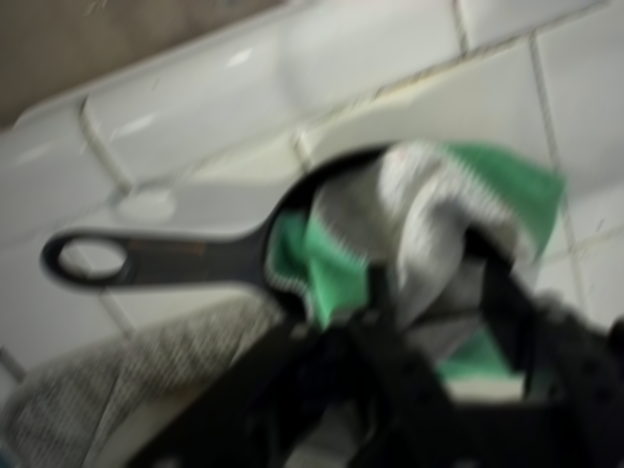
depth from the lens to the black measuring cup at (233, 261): 0.200 meters
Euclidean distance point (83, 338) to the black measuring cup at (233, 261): 0.095 meters
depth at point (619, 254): 0.242 meters
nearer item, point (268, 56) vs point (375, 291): point (375, 291)
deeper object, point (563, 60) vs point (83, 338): point (83, 338)
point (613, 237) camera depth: 0.238 meters
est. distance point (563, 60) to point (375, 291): 0.145 meters
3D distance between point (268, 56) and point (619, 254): 0.205 meters
